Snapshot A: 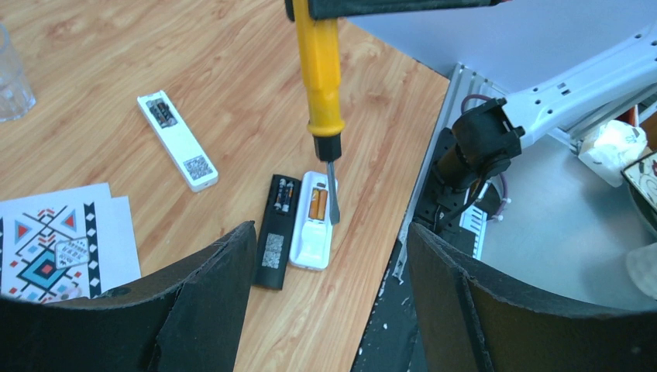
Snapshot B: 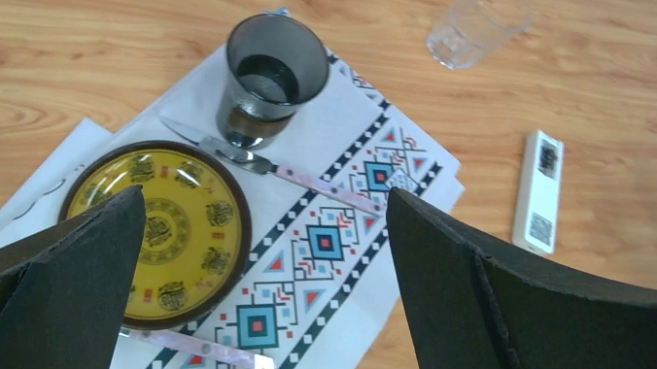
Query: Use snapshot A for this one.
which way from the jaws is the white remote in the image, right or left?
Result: Left
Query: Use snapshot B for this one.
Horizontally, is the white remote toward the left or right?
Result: Right
